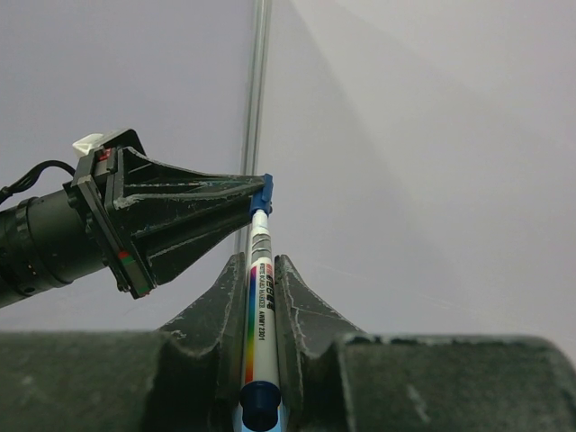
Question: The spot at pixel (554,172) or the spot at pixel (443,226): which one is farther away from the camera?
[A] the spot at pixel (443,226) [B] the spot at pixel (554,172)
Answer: A

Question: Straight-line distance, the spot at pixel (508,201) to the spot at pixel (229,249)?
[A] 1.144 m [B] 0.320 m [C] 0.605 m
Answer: C

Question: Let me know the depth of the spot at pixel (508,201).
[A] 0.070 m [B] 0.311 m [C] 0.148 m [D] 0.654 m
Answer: D

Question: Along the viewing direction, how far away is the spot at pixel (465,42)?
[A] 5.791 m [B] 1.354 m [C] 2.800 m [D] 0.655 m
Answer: D

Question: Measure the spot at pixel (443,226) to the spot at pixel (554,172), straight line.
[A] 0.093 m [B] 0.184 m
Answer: B

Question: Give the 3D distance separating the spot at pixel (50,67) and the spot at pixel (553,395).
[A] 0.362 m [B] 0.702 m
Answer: B

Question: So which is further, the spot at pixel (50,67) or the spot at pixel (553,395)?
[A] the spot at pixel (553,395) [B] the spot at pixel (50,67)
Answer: B

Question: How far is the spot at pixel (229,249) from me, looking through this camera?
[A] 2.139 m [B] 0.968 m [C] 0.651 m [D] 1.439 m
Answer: B

